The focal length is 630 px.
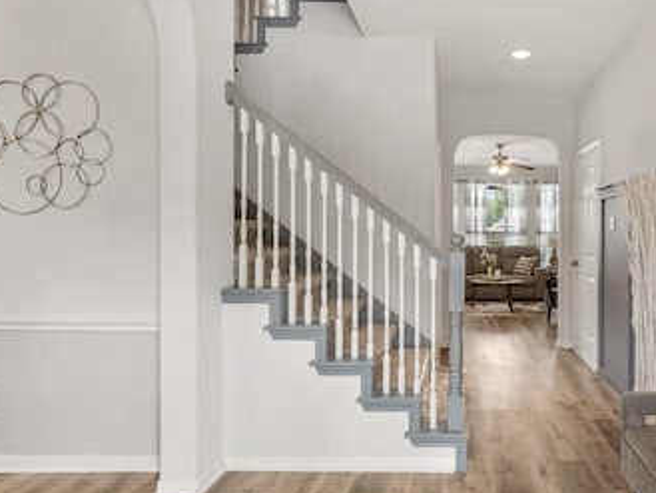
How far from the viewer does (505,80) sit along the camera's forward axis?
5.68 meters

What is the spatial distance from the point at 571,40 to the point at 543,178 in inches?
315

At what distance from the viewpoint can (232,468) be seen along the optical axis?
3.47 m

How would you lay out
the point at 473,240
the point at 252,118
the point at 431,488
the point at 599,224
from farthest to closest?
1. the point at 473,240
2. the point at 599,224
3. the point at 252,118
4. the point at 431,488

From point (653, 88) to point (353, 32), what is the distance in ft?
7.35

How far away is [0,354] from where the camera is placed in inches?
143

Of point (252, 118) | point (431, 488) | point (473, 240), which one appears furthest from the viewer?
point (473, 240)

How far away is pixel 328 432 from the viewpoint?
3388mm

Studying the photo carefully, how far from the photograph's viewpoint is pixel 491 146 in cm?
1054

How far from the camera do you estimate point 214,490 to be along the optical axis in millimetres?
3221

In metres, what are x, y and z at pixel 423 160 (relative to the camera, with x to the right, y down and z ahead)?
(0.76, -0.67, 4.81)

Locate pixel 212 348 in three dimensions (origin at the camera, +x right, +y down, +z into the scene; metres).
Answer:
(-0.55, 0.50, 3.32)

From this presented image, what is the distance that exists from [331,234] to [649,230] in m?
2.16

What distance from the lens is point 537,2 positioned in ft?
11.9

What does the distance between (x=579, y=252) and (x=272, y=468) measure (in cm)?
399

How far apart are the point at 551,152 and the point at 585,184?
5356mm

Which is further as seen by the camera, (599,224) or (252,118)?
(599,224)

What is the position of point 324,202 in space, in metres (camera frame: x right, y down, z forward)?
(0.00, -0.24, 3.45)

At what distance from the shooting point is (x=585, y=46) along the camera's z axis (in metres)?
4.44

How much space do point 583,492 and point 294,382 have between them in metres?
1.55

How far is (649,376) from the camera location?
10.1ft

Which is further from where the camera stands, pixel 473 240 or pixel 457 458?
pixel 473 240

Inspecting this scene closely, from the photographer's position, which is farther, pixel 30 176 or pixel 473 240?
pixel 473 240
